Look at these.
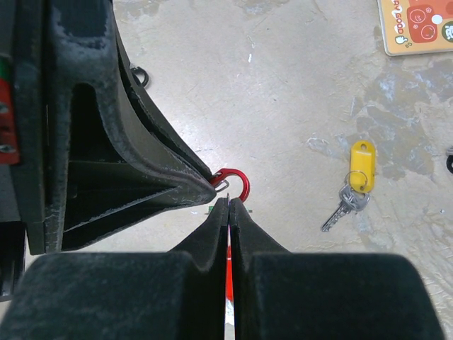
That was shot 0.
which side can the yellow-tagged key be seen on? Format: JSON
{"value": "right"}
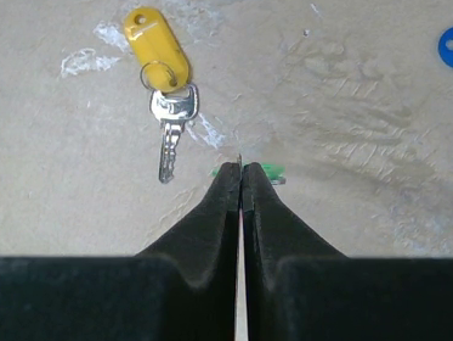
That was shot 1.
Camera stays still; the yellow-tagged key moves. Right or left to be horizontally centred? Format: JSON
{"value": "right"}
